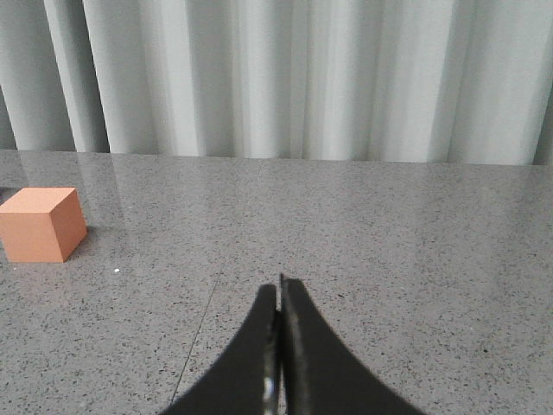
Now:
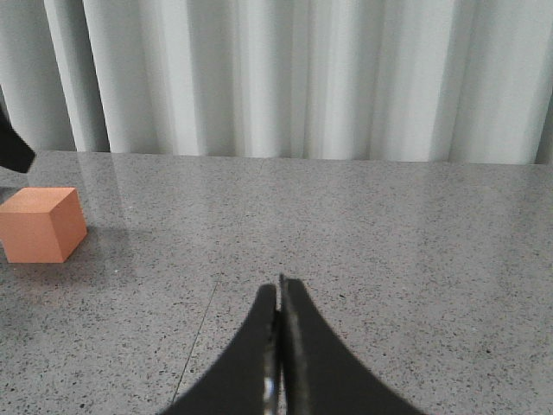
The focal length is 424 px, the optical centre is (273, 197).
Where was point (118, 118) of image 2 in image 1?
[118, 118]
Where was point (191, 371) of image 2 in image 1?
[190, 370]
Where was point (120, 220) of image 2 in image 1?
[120, 221]
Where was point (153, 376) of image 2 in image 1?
[153, 375]
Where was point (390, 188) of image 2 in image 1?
[389, 189]
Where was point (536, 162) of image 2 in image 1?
[534, 162]
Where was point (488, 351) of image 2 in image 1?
[485, 350]
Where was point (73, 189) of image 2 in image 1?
[73, 189]
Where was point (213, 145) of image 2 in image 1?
[213, 146]
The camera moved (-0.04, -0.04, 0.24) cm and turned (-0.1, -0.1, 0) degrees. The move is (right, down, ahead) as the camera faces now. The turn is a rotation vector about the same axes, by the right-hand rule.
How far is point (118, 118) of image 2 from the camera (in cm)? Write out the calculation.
Same point in image 1: (118, 118)
Lens distortion: small
With the camera's turn undone = (118, 118) rotated by (0.1, 0.1, 0) degrees = (119, 117)
Shift in x = 119 - 118 = 1 px, too small to triangulate
Depth by eye: about 73.7 cm
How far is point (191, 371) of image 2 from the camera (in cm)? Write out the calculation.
Same point in image 1: (190, 370)
Lens distortion: small
With the camera's turn undone = (190, 370) rotated by (0.1, 0.1, 0) degrees = (191, 369)
Shift in y = 369 - 371 = -2 px, too small to triangulate
Depth by eye: about 32.8 cm
